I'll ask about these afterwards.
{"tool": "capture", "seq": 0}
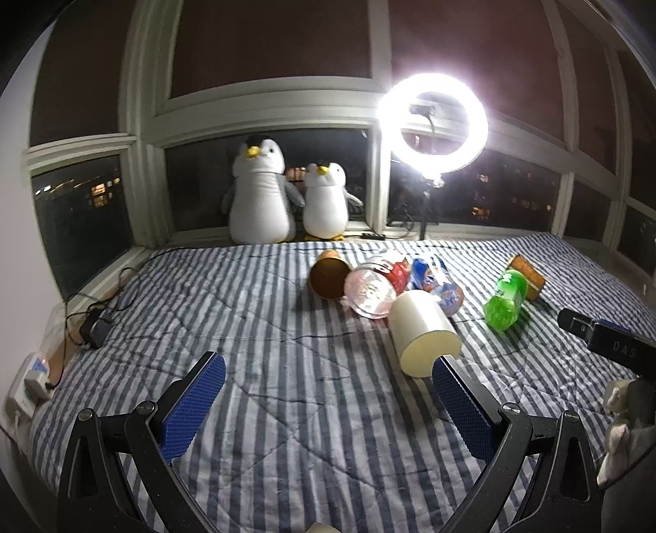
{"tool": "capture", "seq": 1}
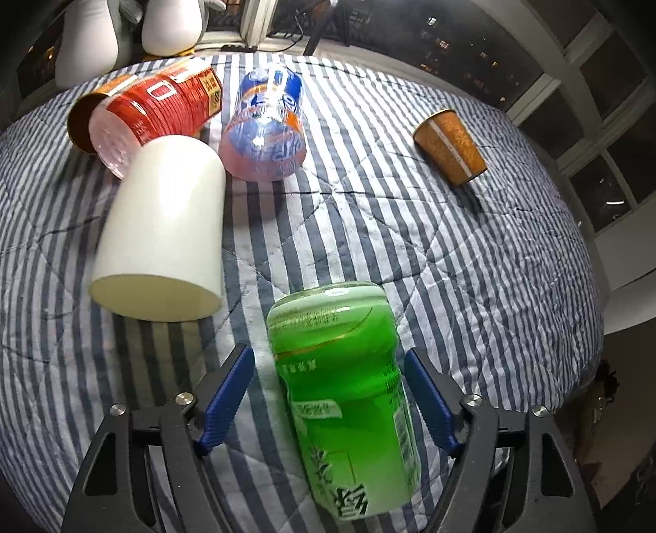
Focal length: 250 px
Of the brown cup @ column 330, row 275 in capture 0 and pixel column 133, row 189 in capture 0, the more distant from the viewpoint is pixel column 133, row 189 in capture 0.
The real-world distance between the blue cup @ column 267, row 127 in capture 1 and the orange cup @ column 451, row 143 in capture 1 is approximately 21 centimetres.
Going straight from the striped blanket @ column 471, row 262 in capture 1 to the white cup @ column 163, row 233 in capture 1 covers 27 centimetres.
